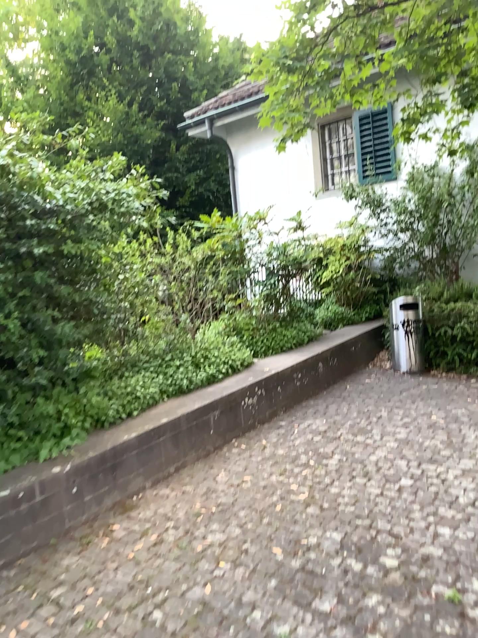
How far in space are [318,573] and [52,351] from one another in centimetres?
197

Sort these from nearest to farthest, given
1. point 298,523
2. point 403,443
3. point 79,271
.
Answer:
point 298,523 → point 79,271 → point 403,443

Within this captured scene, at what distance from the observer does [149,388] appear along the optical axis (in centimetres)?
416

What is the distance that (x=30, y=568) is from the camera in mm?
2645

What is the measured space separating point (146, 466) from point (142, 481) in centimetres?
10

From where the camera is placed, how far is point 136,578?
249 centimetres

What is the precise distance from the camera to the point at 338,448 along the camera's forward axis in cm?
401

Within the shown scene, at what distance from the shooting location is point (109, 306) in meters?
3.69

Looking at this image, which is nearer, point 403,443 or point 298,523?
point 298,523

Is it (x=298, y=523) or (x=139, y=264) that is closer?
(x=298, y=523)

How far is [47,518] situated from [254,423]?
7.14 feet

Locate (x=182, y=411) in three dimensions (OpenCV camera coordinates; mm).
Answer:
(-436, 704, 3973)

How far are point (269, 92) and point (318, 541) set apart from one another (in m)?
2.99

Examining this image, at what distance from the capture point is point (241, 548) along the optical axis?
8.89 ft

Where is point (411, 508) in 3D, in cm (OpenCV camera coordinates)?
(97, 108, 301)

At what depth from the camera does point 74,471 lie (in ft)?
10.1

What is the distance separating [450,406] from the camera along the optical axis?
479cm

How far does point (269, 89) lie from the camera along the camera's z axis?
3844mm

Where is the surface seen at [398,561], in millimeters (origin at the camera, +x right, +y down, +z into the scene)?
(747, 1149, 2504)

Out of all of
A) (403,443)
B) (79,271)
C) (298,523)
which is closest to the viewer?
(298,523)

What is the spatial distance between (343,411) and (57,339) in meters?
2.73

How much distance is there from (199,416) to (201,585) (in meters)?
1.74
